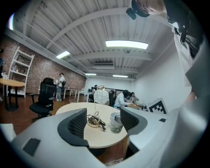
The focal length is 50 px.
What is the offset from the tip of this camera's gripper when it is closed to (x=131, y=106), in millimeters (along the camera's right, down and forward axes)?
(770, 611, 1121)

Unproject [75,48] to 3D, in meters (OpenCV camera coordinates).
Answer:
(-1.583, -1.906, 2.192)

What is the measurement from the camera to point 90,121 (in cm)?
41.3

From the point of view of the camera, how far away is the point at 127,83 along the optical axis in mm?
5092

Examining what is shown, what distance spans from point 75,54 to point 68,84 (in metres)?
2.72

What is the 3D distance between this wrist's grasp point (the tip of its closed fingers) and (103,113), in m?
0.73

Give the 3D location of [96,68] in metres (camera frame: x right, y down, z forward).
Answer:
(-0.616, -1.182, 4.039)

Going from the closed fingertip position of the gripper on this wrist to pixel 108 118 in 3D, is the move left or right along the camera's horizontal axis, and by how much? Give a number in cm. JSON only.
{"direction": "right", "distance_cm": 5.1}

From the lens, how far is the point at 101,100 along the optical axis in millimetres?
376

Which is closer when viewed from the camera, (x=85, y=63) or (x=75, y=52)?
(x=75, y=52)

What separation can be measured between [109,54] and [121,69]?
203.5 cm

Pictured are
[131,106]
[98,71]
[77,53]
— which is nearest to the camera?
[131,106]

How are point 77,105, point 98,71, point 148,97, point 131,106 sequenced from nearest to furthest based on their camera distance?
1. point 77,105
2. point 131,106
3. point 148,97
4. point 98,71

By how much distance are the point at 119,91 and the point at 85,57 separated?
4.85 m

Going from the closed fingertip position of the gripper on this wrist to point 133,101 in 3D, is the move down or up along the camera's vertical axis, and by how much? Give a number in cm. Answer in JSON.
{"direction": "down", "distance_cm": 68.8}

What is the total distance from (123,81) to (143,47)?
172.49 inches

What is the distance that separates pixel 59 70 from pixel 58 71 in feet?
0.20

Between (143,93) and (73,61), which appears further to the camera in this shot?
(73,61)

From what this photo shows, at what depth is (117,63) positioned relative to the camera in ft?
11.17

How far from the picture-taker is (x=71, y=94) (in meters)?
4.51

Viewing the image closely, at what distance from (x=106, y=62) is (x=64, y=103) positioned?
3.79 meters

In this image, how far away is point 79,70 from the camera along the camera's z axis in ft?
15.24

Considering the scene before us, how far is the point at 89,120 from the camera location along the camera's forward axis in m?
0.42

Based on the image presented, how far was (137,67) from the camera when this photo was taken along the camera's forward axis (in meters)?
3.43

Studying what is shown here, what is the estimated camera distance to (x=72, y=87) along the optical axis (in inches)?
178.47

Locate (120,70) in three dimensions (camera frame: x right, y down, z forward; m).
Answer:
(1.368, -1.058, 3.916)
